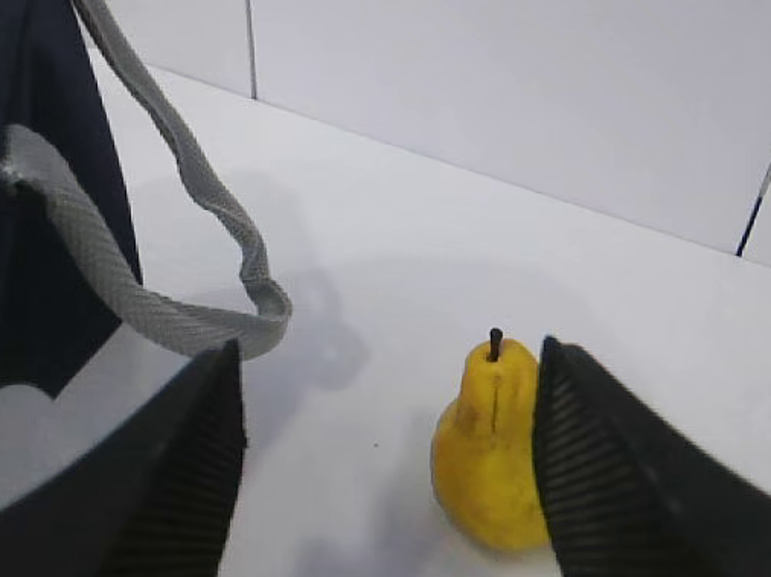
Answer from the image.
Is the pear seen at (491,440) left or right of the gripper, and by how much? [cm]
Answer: right by 4.0 cm
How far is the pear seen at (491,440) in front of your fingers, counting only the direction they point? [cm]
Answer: around 12.0 cm
